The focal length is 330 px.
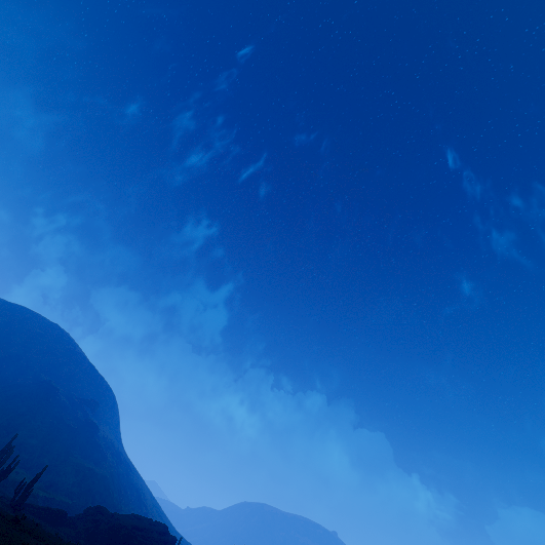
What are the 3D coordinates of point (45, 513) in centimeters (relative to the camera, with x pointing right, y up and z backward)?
(-2528, -2651, -3677)

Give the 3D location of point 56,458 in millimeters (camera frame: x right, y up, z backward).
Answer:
(-45442, -38551, -68963)

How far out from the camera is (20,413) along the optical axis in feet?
238

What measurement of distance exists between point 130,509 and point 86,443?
713 inches

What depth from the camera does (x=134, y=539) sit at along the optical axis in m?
37.9

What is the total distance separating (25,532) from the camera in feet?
63.1

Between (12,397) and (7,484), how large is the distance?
1364 inches

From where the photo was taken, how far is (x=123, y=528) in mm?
38058

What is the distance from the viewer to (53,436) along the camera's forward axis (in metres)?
73.0

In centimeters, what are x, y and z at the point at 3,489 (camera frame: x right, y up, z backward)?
(-3906, -3105, -4742)

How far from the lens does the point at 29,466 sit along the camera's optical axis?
63535mm

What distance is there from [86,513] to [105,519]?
3523mm

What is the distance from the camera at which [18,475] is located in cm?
5945

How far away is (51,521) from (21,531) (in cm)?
2475

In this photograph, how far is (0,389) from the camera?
253 ft

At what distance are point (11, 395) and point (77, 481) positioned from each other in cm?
2819

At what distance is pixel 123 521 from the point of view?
3923 centimetres
